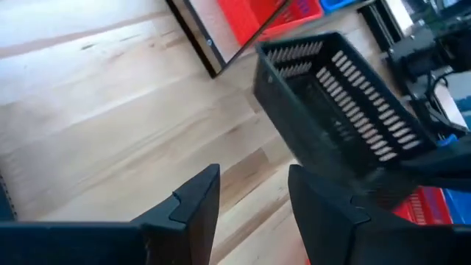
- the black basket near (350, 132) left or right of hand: Right
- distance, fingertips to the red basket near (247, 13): 21.7 centimeters
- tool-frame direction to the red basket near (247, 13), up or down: Up
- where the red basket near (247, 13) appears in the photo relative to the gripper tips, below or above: Above
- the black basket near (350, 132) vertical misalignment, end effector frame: Down: 2.6 centimeters
